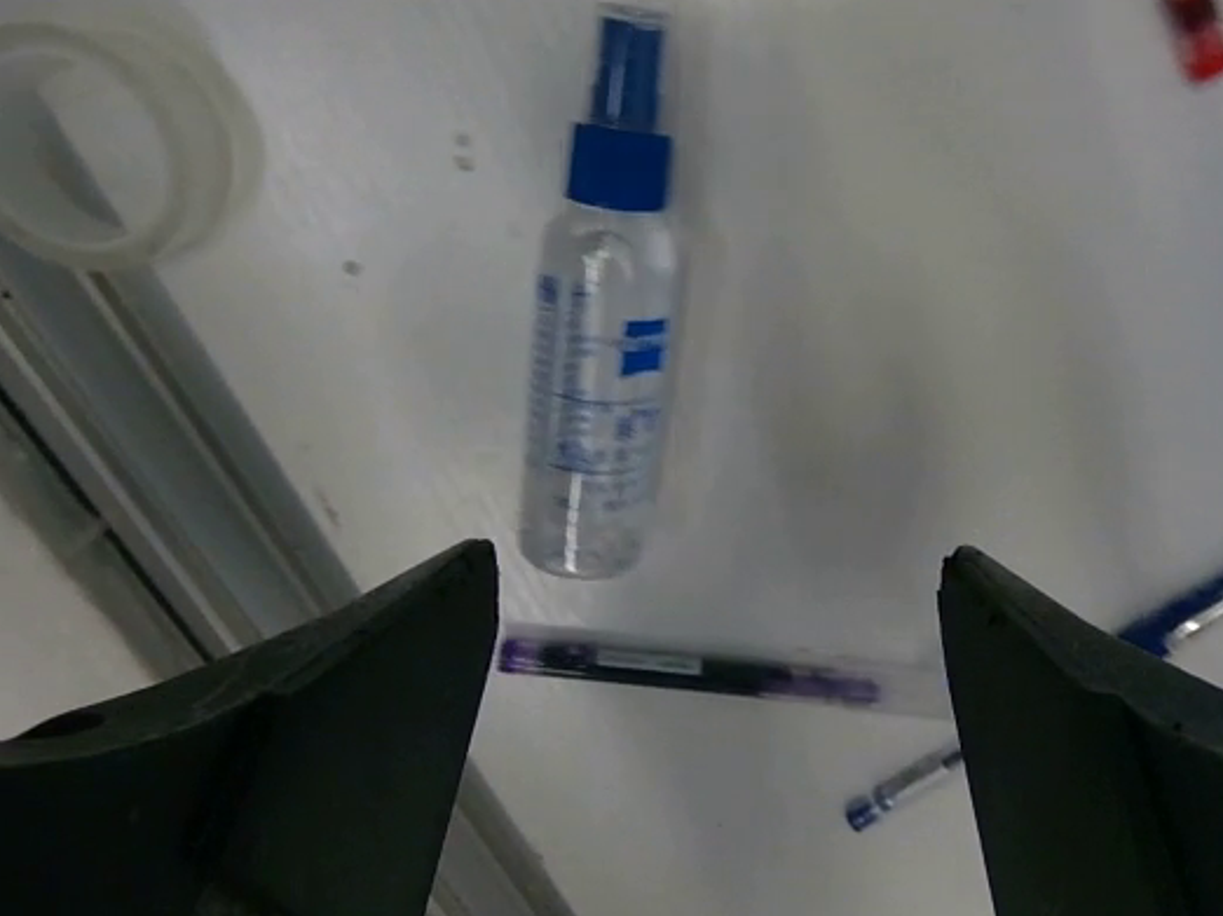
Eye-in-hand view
Q: At what distance from the camera does the bottle at [607, 270] appear? Report lengths in inches. No need to be exact. Answer in JSON.
A: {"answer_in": 8}
Q: Test: the bottle at [607, 270] width greater than 2 in? Answer in JSON.
A: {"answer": false}
Q: In the actual world, the bottle at [607, 270] is how far from the pen at [1170, 626]? Report lengths in inches. No need to be exact. Answer in JSON.
A: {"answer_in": 8}
